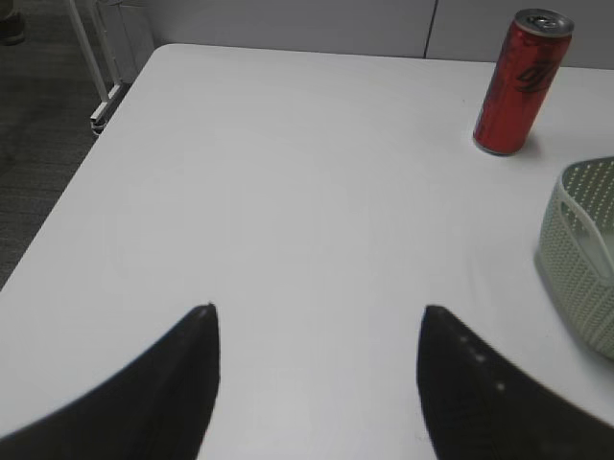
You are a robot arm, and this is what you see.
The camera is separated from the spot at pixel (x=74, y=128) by 65.3 inches.
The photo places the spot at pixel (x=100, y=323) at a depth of 15.3 inches.
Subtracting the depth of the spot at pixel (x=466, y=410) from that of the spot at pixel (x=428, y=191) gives 16.1 inches.
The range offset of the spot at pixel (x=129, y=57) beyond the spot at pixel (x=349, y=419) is 48.8 inches.
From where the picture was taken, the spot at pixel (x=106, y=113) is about 63.1 inches away.
